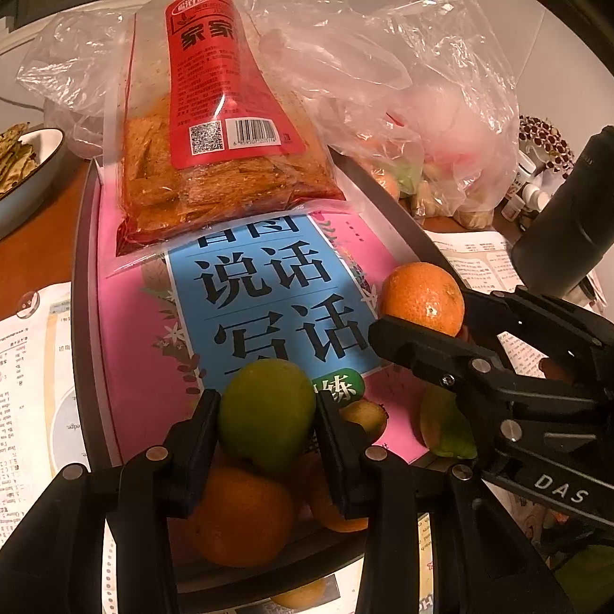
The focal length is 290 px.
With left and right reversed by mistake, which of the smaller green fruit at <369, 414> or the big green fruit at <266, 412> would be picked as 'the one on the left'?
The smaller green fruit
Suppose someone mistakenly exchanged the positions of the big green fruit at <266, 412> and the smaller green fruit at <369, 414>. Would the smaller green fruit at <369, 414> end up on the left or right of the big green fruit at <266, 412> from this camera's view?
Left
